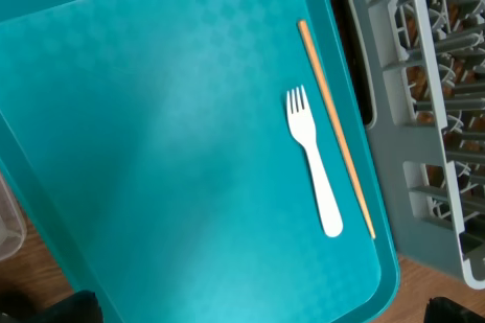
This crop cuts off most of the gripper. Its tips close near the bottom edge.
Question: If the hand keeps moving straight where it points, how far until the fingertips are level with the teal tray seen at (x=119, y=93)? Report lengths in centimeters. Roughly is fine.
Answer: 21 cm.

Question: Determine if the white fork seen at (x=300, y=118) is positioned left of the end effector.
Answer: No.

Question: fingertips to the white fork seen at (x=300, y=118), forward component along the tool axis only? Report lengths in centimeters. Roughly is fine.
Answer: 25 cm.

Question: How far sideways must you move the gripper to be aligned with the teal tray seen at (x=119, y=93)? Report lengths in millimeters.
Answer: Left by 118 mm.

